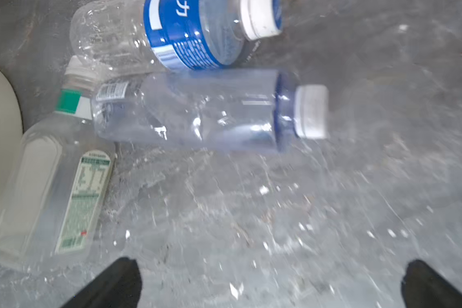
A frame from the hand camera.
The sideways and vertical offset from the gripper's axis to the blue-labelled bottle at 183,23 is 2 in to the left and 2 in up.
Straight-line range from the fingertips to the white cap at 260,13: 6 in.
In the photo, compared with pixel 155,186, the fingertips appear lower.
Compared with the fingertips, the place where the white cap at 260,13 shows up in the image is higher.
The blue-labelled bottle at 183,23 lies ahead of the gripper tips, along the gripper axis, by 5 in.
